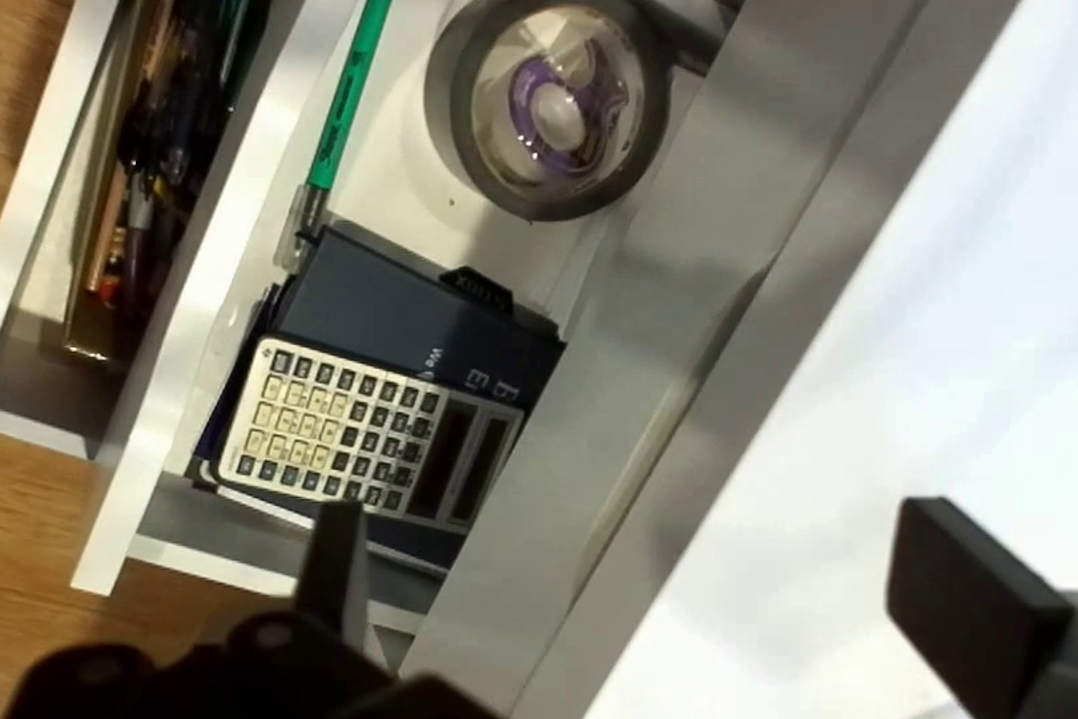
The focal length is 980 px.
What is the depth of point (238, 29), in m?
0.501
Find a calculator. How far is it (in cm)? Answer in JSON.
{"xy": [358, 433], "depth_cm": 45.6}
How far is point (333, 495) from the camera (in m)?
0.465
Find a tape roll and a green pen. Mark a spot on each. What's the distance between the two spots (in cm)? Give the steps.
Tape roll: pixel (552, 64), depth ≈ 41.3 cm
Green pen: pixel (305, 224), depth ≈ 44.5 cm
Gap across the image ≈ 12.5 cm
Depth gap = 44.5 - 41.3 = 3.2 cm
Straight-line distance = √(gap across the image² + depth gap²) = √(12.5² + 3.2²) = 12.9 cm
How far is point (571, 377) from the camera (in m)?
0.395
